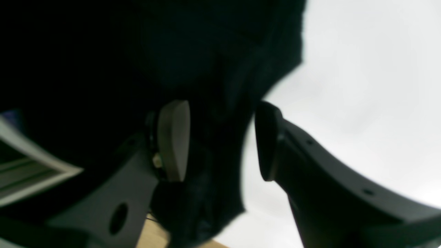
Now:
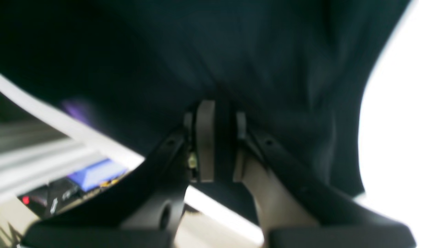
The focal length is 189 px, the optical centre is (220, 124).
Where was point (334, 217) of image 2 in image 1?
on the gripper
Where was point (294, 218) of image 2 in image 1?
on the gripper
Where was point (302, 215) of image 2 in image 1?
on the gripper
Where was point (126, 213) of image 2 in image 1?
on the gripper
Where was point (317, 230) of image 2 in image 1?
on the gripper
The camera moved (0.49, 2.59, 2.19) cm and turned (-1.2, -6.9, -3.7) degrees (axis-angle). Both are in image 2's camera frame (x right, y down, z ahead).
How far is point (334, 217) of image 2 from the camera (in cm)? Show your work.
Match in image 1: it moves with the camera, so can't triangulate
Estimated depth ≈ 4.8 cm
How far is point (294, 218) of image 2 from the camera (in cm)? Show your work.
Match in image 1: it moves with the camera, so can't triangulate
Estimated depth ≈ 5.6 cm
